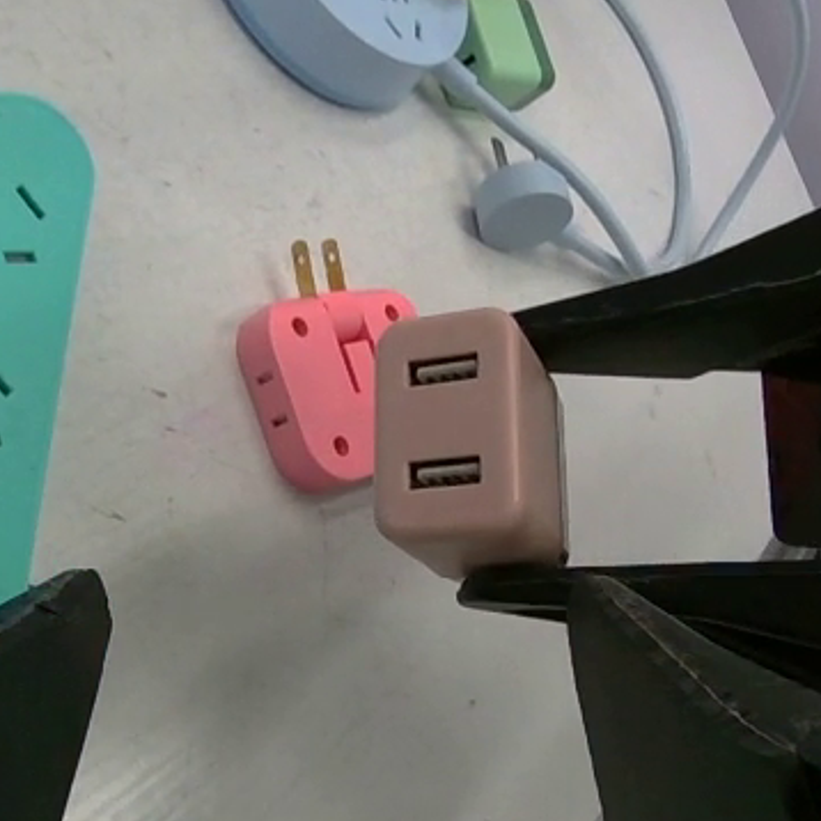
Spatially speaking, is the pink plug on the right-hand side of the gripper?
no
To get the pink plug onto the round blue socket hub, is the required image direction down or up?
up
